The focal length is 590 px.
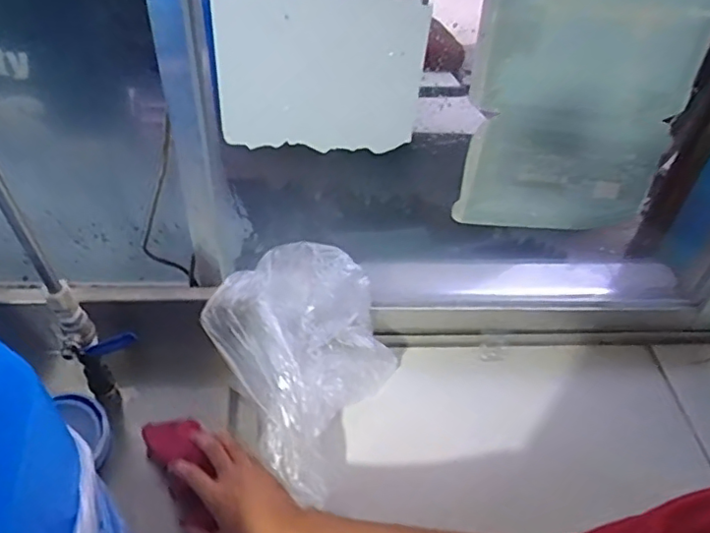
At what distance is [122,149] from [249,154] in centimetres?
89.0

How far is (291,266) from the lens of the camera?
0.755 m

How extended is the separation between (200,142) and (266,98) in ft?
0.291

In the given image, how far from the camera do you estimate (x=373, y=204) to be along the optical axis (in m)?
0.726

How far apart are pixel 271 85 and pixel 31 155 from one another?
102.4 centimetres

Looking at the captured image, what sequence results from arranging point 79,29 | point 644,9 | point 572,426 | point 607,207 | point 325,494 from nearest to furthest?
point 644,9 < point 325,494 < point 607,207 < point 572,426 < point 79,29

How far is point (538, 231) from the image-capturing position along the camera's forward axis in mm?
759

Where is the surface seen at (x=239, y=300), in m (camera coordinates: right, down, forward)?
(-0.138, 0.041, 0.705)

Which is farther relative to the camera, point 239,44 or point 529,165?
point 529,165

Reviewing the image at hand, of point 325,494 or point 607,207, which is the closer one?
point 325,494

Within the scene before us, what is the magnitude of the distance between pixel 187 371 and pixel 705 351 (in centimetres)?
78.3

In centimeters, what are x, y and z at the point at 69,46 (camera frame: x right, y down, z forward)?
(-60.1, -46.3, 124.0)

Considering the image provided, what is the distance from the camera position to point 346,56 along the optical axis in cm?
58.6

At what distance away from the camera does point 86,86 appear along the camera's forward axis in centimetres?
130.2

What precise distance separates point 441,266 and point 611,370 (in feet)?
1.033

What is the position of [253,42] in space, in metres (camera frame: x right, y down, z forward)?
(-0.098, -0.215, 0.566)

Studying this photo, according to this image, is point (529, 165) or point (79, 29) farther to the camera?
point (79, 29)

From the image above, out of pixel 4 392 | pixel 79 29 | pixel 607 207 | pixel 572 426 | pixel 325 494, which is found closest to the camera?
pixel 4 392

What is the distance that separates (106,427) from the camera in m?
0.704

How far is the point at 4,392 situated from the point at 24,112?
117.3 cm

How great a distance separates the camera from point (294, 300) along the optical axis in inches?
28.80

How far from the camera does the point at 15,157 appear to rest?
1.347 meters

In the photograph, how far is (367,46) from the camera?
57.8 centimetres
